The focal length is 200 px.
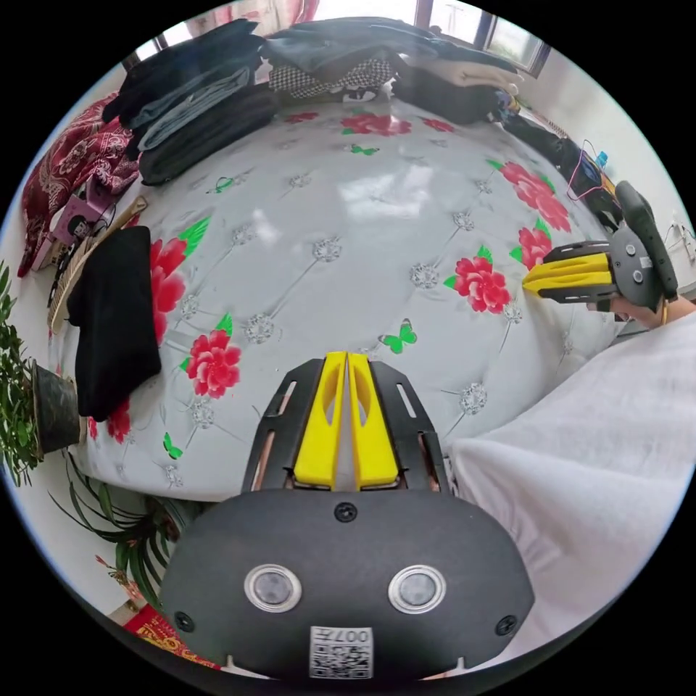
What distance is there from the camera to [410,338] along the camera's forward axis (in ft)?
0.700

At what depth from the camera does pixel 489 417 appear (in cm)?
20.0

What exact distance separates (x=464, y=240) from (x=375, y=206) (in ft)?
0.434

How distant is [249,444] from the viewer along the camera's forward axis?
0.194m

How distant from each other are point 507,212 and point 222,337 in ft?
1.598

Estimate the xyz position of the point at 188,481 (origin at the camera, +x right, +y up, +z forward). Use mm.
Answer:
(-225, -178, 195)

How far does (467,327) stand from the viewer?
0.213m

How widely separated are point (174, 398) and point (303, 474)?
0.267 metres

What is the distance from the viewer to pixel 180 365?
0.707 ft

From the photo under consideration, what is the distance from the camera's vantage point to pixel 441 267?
0.225m

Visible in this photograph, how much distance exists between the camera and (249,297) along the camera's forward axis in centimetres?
22.3

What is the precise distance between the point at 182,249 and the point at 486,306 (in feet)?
1.489

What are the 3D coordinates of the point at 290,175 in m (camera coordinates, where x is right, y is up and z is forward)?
(-0.098, 0.290, 0.249)

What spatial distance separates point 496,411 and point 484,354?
2.75 inches

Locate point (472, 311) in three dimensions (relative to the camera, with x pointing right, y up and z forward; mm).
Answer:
(146, 51, 216)

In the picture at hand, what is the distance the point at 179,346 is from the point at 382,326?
0.267m

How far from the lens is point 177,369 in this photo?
0.215 meters

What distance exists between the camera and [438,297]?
0.219m
